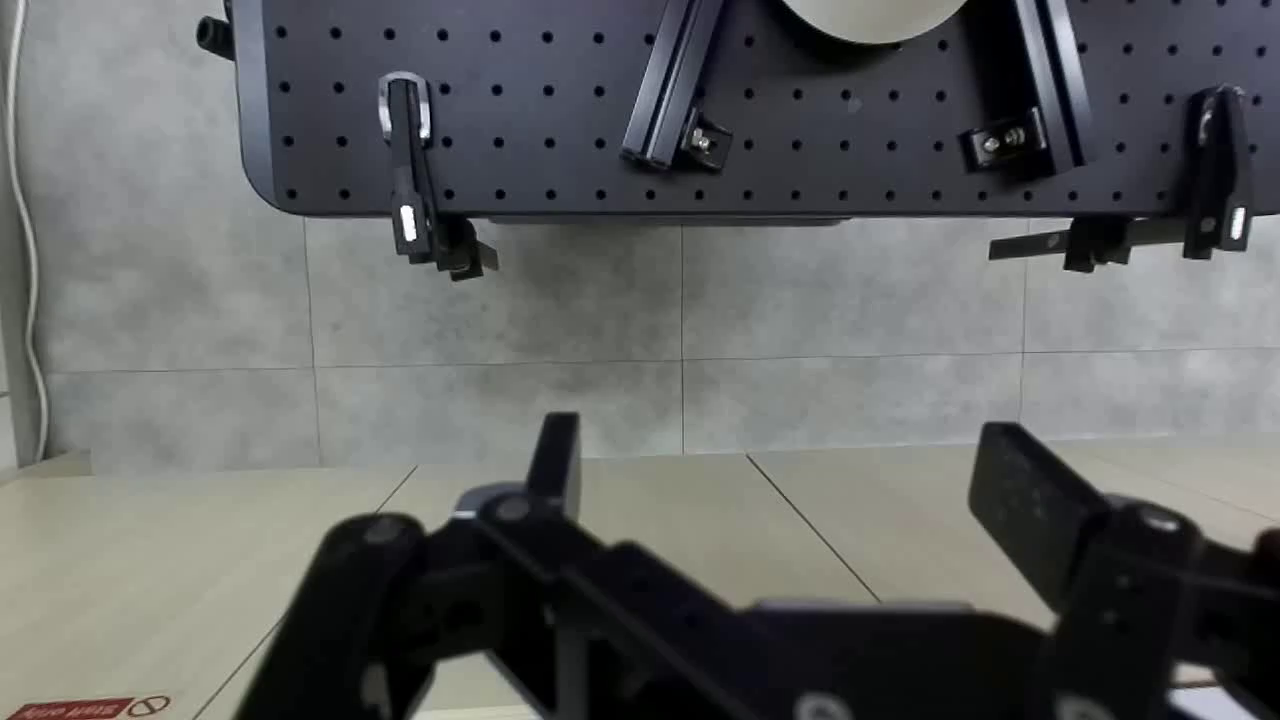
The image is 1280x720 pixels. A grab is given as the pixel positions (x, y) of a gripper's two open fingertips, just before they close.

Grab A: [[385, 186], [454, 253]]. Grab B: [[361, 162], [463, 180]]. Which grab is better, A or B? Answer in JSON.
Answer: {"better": "B", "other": "slips"}

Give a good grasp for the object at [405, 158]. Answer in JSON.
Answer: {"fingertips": [[379, 171], [449, 169]]}

